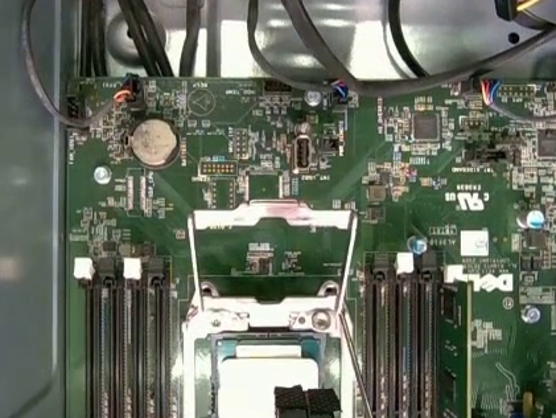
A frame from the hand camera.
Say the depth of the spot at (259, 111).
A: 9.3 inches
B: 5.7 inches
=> A
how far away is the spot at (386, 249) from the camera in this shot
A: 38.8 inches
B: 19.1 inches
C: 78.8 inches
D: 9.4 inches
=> D
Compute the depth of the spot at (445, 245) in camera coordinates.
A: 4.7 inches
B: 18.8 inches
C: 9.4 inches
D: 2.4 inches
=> C
